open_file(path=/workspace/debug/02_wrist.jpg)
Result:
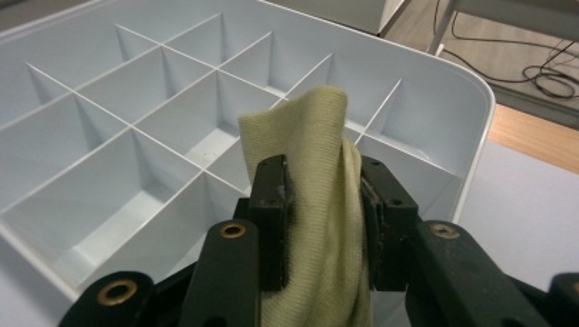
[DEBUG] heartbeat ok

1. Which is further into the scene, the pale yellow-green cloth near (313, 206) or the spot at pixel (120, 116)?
the spot at pixel (120, 116)
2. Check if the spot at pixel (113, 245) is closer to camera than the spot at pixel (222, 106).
yes
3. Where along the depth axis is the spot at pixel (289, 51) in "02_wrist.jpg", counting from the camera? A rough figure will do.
28 centimeters
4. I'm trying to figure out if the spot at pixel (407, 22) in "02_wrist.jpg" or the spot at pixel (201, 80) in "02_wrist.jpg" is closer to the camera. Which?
the spot at pixel (201, 80) in "02_wrist.jpg"
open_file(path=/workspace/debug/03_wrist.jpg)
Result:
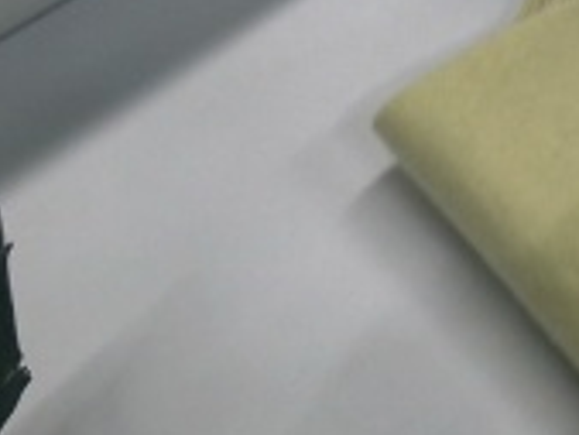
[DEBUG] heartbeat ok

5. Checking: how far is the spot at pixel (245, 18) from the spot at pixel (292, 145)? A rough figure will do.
3 centimeters
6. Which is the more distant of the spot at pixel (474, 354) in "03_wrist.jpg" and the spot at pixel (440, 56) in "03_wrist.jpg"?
the spot at pixel (440, 56) in "03_wrist.jpg"
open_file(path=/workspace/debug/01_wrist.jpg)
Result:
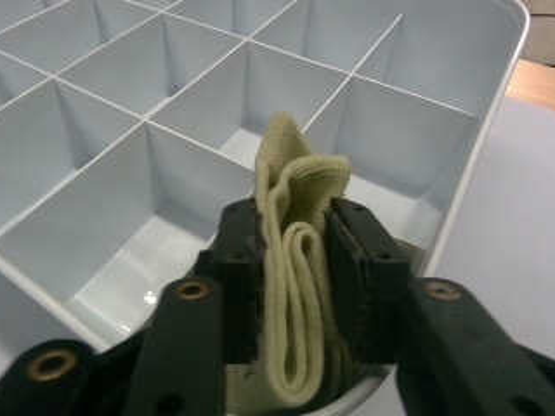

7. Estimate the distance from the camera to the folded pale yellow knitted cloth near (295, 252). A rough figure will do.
8 centimeters
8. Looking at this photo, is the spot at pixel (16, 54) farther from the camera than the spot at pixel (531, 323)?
yes
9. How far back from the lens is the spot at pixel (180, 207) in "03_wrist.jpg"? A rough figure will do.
14 centimeters
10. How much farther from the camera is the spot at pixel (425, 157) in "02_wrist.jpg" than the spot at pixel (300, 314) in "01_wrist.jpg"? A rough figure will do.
18 centimeters
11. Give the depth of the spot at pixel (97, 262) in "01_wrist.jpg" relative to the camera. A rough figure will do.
17 centimeters
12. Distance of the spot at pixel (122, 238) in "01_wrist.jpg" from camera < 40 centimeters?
yes
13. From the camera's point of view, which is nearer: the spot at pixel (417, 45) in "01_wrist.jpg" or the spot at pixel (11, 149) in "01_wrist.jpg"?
the spot at pixel (11, 149) in "01_wrist.jpg"
